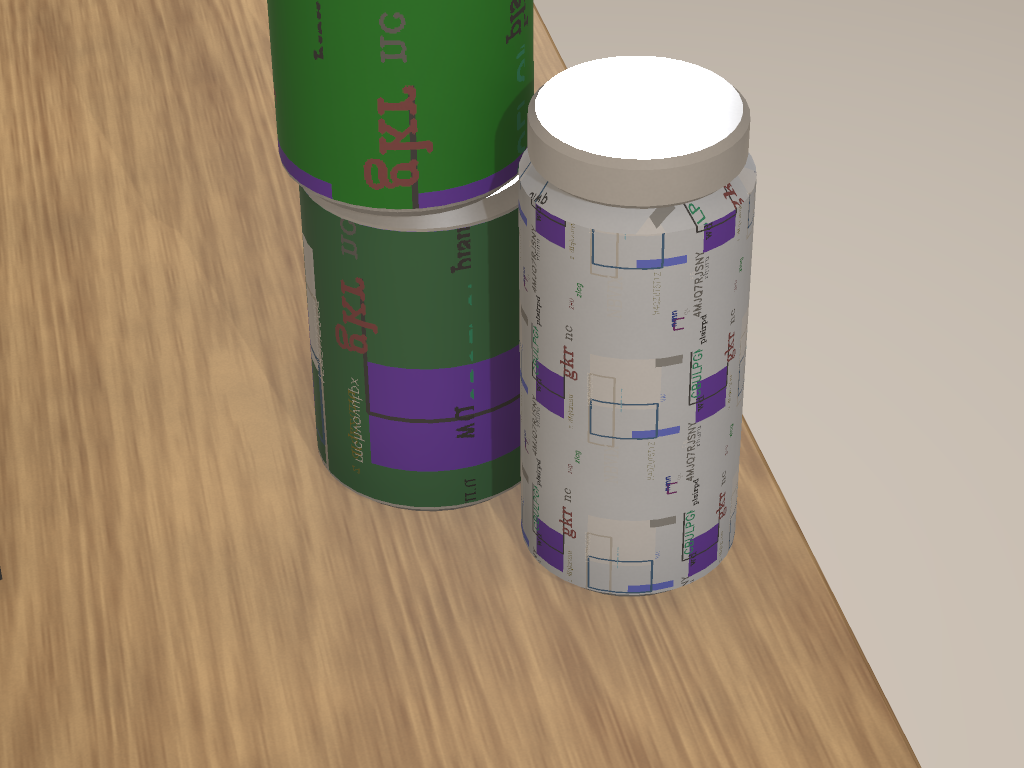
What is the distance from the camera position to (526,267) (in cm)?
65.6

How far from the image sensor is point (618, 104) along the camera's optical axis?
0.639m

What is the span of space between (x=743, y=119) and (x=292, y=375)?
8.77 inches

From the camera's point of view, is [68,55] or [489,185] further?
[68,55]

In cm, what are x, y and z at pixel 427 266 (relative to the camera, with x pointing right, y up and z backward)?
(-2.4, 3.3, -68.1)

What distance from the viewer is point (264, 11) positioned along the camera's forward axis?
1008mm

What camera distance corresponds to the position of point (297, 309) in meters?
0.829

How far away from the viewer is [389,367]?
2.310 feet

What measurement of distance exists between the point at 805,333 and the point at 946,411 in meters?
0.161

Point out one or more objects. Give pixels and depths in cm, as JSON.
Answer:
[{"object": "jar", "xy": [633, 321], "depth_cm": 64.1}]

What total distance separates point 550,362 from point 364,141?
0.079m

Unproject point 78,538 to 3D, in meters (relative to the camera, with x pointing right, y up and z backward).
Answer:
(-0.132, -0.047, -0.731)

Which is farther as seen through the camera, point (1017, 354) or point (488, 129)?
point (1017, 354)

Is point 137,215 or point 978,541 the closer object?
point 137,215

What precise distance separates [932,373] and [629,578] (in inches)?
57.11

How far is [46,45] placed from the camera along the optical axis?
98.6 centimetres

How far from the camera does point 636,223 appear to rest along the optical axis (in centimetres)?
62.5

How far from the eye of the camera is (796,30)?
2.620 metres
